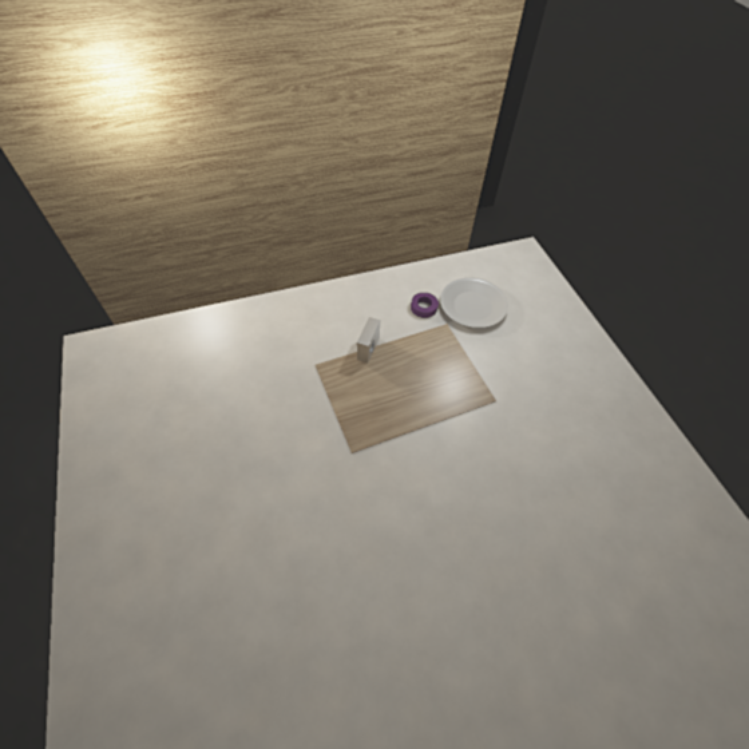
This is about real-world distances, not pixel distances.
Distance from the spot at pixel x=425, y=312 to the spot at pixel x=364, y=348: 178 millimetres
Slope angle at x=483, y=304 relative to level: 1°
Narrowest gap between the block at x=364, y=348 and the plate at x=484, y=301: 152 millimetres
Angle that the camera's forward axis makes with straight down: 35°
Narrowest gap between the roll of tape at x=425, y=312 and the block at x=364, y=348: 101 millimetres
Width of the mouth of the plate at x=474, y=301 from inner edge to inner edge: 137 millimetres
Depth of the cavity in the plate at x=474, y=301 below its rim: 14 millimetres
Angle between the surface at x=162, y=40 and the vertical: 0°
